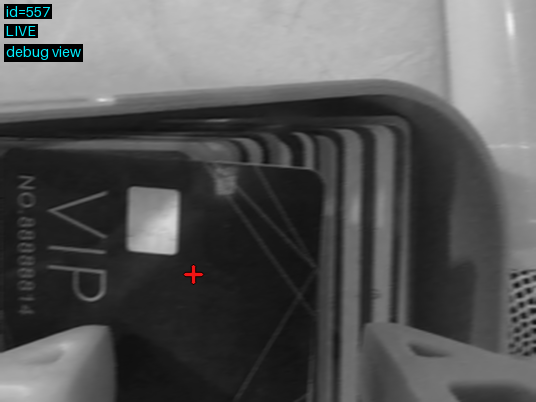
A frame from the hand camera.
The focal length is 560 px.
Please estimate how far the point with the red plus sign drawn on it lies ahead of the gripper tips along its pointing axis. around 0.005 metres
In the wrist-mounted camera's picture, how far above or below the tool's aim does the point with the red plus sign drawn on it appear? 0.013 metres up
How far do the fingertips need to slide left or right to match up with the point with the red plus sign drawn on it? 0.007 metres to the left
